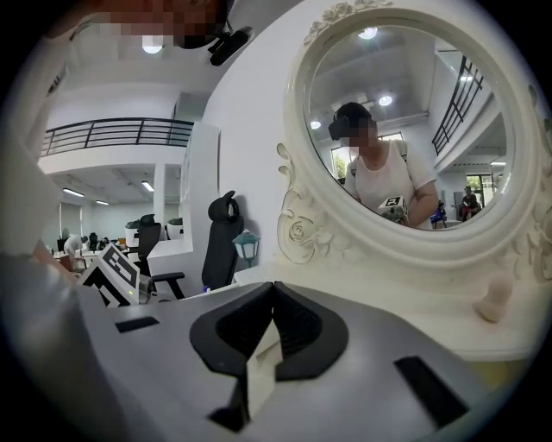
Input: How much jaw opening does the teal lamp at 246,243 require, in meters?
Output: Close to 0.078m.
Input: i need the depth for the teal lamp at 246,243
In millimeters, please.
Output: 345mm or so.
